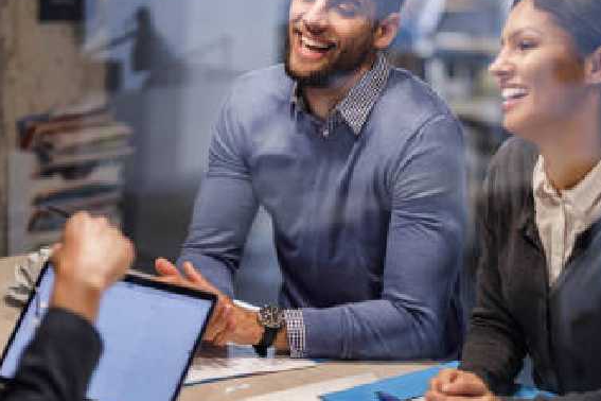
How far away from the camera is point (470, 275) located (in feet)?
7.64

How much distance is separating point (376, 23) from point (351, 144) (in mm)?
203

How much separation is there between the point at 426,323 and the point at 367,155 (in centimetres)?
32

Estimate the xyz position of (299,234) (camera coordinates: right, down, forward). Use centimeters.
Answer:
(0, 6, 208)

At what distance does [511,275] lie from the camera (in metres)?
1.71

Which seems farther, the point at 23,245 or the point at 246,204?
the point at 23,245

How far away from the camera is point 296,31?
2097 mm

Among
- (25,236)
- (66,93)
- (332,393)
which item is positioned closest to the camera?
(332,393)

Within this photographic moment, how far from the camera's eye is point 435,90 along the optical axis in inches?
80.7

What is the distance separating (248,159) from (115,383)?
69cm

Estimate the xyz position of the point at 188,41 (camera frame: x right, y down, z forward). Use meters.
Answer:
(-0.29, -0.41, 3.18)

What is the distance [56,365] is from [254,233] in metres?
0.90

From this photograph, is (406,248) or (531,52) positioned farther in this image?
(406,248)

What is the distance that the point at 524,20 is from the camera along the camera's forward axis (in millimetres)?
1637

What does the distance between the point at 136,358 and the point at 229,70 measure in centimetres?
141

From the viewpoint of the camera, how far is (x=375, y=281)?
6.49 ft

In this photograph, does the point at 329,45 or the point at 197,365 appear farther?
the point at 329,45

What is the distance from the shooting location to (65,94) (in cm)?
321

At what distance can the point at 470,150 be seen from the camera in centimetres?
271

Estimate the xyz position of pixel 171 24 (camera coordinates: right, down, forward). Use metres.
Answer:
(-0.34, -0.46, 3.25)

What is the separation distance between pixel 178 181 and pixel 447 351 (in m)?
0.99

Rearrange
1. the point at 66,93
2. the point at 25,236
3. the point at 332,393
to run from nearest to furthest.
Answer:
the point at 332,393, the point at 25,236, the point at 66,93

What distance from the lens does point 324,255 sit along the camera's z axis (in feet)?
6.76
